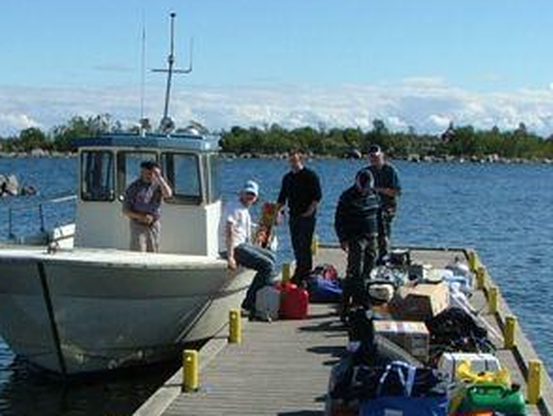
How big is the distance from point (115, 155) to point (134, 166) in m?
0.32

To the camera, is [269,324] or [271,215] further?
[271,215]

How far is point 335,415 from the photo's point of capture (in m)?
9.95

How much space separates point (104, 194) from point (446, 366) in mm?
7075

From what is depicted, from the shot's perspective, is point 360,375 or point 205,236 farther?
point 205,236

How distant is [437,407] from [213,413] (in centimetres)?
262

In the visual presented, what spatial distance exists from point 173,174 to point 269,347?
12.4 ft

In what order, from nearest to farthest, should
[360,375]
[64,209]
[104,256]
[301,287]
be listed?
[360,375], [104,256], [301,287], [64,209]

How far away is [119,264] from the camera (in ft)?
45.2

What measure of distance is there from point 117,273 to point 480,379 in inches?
215

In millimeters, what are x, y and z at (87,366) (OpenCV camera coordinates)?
(-2571, 2153, 14918)

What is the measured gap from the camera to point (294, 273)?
17.1 m

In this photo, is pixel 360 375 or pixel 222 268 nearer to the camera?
pixel 360 375

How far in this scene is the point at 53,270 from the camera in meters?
13.6

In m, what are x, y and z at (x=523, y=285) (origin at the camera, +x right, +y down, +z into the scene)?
(6.17, 1.92, 27.06)

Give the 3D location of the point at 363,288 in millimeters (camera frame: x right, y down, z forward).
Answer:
(1161, 1074, 14462)

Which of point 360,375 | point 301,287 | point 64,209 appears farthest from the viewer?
point 64,209

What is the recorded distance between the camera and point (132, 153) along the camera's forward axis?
1618cm

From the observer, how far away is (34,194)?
2642 inches

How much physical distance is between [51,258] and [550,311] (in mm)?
12861

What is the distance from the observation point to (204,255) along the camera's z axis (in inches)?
637

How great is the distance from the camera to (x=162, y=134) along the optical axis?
16620 mm

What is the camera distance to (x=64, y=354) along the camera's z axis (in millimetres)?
14629
